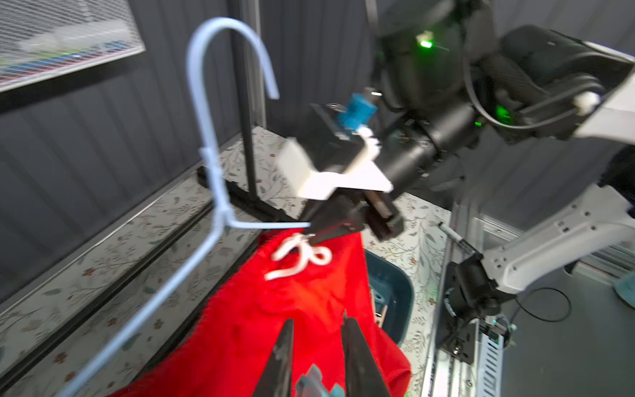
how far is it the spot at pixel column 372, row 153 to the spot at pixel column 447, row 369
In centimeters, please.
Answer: 49.3cm
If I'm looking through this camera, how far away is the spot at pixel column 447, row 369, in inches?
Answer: 18.1in
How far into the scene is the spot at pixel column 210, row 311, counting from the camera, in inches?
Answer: 6.8in
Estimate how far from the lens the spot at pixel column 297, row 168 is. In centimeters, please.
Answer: 14.5cm
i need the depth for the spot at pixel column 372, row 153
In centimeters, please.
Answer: 15.4cm
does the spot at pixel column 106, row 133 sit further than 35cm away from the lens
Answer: Yes
